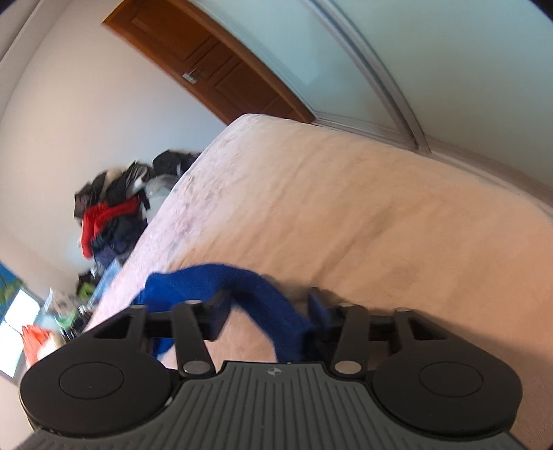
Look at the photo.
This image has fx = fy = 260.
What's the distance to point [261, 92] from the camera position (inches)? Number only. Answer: 88.3
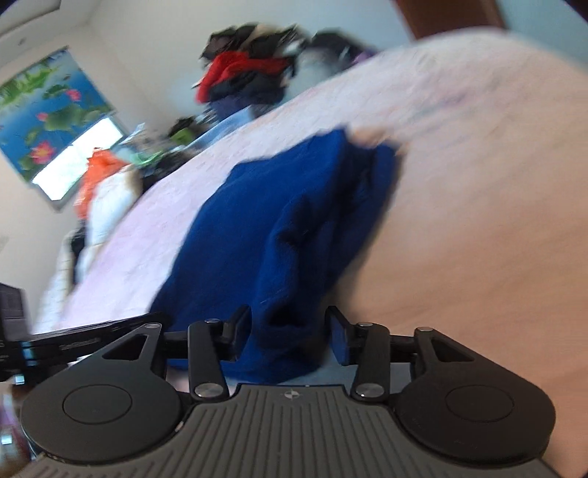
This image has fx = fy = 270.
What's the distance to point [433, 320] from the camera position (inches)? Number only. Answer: 4.9
